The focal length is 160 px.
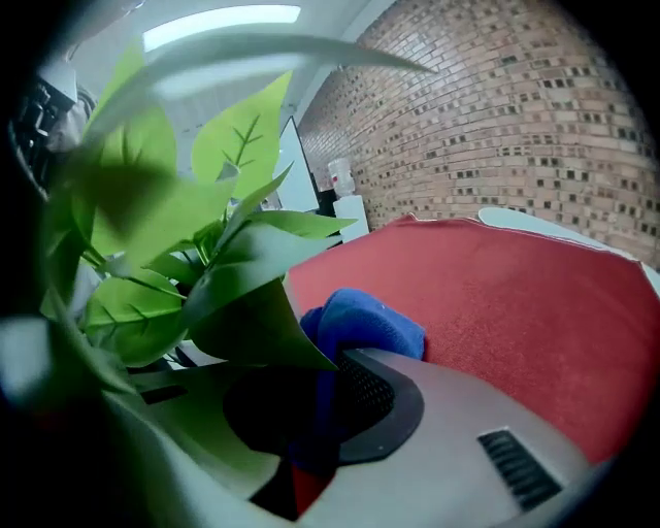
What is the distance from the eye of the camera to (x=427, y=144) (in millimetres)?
1088

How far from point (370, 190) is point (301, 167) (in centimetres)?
103.1

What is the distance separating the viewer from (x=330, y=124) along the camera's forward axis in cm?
208.0

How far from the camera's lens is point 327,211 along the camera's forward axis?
2.57 m

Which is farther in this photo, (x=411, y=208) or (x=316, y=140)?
(x=316, y=140)

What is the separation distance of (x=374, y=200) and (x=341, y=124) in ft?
4.28

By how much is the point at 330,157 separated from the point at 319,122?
2.398ft

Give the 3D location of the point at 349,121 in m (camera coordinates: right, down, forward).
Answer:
(0.359, -2.047, 1.738)

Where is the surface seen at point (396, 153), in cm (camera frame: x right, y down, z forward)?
(80.9, -124.7, 142.6)

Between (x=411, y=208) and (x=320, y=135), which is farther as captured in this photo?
(x=320, y=135)

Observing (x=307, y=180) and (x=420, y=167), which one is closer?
(x=420, y=167)

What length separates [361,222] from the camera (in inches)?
89.20

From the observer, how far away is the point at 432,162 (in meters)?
1.14

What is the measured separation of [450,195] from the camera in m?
1.14

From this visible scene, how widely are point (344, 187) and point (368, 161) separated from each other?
0.49m

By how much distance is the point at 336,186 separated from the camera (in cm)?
216.7

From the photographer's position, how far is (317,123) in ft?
7.70
